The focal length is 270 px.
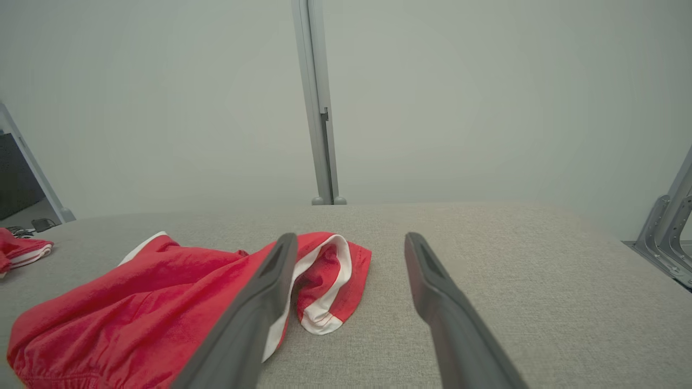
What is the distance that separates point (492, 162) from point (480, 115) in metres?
0.14

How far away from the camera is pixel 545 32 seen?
573 mm

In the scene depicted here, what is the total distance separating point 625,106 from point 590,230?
20.02 inches

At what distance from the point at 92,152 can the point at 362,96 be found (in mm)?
882

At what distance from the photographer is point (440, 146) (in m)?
0.73

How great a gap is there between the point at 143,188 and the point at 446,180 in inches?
38.70

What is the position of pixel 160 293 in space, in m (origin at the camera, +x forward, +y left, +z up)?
(0.249, 0.175, -0.071)

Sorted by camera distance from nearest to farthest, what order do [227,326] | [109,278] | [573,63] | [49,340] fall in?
[227,326] → [49,340] → [109,278] → [573,63]

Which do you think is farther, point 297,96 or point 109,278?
point 297,96

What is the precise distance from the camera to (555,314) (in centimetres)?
24.7

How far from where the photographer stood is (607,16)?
1.774 ft

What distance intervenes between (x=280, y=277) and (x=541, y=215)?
0.48 metres

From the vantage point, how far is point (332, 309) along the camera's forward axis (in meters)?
0.26

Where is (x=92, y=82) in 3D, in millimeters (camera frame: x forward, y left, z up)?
(727, 726, 388)

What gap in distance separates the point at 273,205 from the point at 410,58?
22.59 inches

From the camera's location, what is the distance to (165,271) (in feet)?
0.88

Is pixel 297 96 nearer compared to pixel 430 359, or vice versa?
pixel 430 359

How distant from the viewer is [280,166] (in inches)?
31.78

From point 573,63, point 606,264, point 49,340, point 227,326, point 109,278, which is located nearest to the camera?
point 227,326

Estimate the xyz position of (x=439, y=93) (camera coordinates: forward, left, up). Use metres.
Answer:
(0.663, -0.235, 0.311)

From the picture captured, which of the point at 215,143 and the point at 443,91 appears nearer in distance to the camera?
the point at 443,91

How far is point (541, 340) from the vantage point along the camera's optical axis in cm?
22.5

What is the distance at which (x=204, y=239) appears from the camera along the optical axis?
40.7cm
